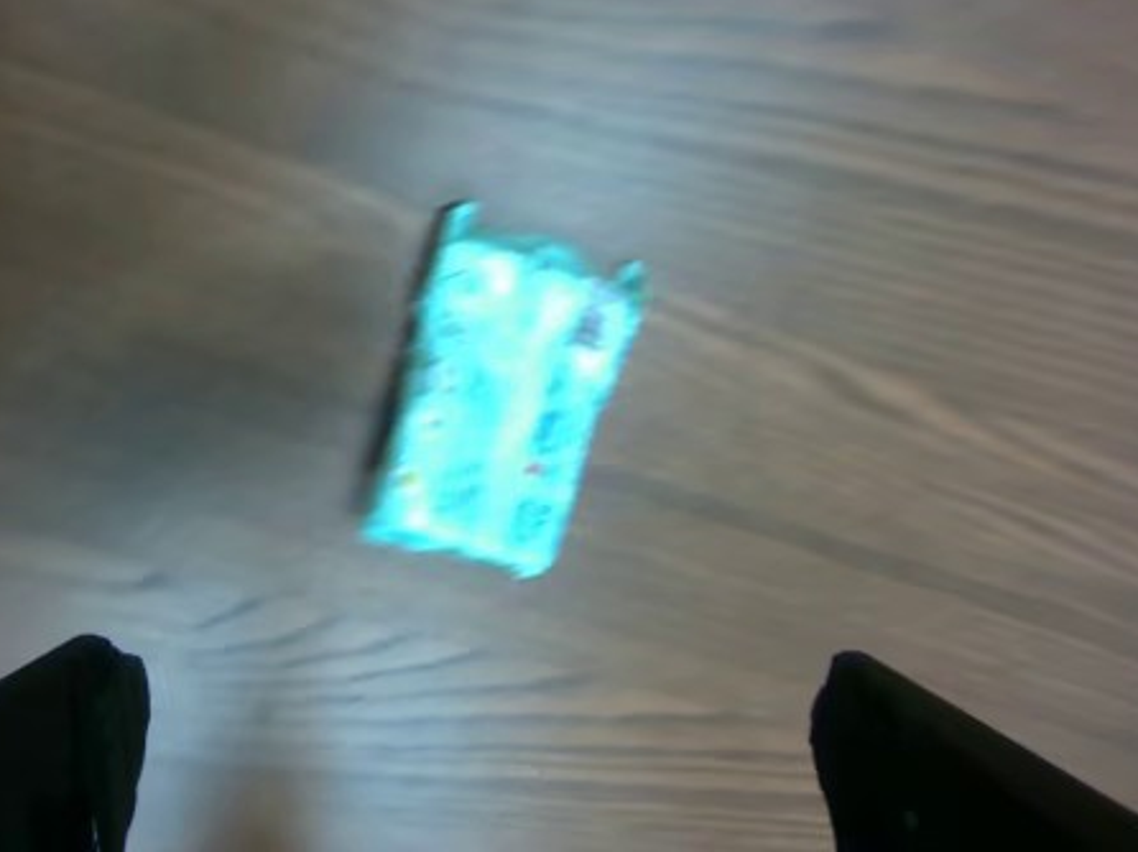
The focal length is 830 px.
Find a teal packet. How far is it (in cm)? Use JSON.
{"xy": [524, 320], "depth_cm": 29.0}
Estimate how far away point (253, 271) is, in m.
0.297
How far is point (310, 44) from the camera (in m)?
0.281
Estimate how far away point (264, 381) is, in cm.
30.7
